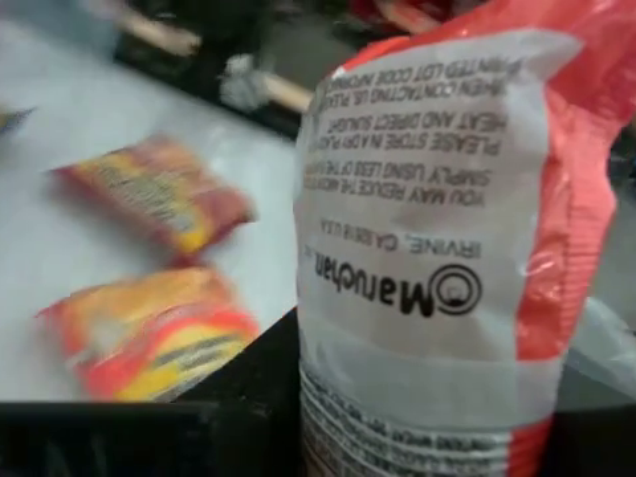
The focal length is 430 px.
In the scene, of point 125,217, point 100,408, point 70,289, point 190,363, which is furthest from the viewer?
point 125,217

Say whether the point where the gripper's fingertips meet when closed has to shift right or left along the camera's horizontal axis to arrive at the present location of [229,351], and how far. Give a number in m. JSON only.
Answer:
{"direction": "left", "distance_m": 0.074}

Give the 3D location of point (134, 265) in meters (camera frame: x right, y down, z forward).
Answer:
(-0.147, 0.022, 0.345)

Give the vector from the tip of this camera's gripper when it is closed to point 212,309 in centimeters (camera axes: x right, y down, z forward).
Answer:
(-9.0, 3.3, 20.7)

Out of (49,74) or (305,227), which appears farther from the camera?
(49,74)

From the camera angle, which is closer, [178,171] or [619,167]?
[178,171]

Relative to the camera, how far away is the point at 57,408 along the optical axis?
0.116 feet

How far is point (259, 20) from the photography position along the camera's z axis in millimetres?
513

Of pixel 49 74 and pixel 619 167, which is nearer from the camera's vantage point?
pixel 49 74

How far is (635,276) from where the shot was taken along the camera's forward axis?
371.7 cm

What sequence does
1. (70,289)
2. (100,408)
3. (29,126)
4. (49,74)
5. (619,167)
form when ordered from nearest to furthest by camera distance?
(100,408) < (70,289) < (29,126) < (49,74) < (619,167)

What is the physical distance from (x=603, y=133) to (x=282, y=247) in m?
0.399

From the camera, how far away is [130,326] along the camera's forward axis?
27.3cm

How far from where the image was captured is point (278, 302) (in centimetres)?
39.2

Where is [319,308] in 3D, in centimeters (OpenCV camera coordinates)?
(0.0, 1.1, 6.6)

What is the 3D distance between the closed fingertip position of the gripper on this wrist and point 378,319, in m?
0.052

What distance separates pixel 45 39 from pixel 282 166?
302mm

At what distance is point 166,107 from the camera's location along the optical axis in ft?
1.694

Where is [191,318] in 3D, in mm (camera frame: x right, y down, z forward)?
(-88, 56, 298)

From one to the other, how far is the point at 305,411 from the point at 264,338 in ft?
0.054

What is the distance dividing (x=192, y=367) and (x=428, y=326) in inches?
9.75

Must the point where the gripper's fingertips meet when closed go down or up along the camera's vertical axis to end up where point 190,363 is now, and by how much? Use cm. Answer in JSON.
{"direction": "down", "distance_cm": 6.1}

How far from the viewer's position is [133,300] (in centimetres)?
28.7

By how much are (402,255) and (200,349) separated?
0.839ft

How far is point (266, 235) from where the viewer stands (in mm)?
448

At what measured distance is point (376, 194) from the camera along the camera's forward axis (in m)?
0.060

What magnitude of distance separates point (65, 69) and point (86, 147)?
0.432ft
